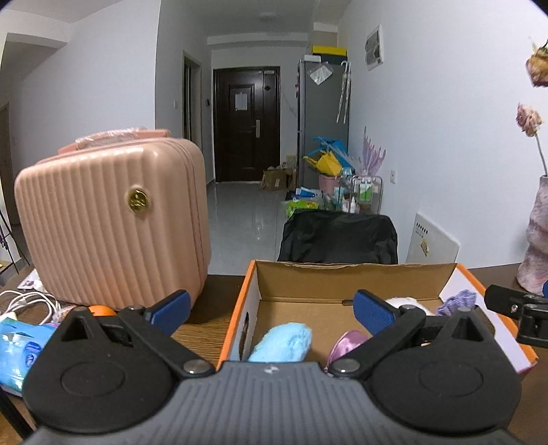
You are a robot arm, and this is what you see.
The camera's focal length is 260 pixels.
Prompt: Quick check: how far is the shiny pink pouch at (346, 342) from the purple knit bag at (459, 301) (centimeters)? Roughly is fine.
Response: about 12 centimeters

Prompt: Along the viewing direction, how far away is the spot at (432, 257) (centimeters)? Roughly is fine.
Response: about 108 centimeters

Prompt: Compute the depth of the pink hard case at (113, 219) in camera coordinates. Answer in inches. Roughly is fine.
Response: about 10 inches

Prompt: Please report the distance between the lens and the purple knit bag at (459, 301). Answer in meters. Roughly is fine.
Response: about 0.20 meters

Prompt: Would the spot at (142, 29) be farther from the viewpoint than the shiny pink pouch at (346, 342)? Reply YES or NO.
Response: YES

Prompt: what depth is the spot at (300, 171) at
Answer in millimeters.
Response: about 2817 millimeters

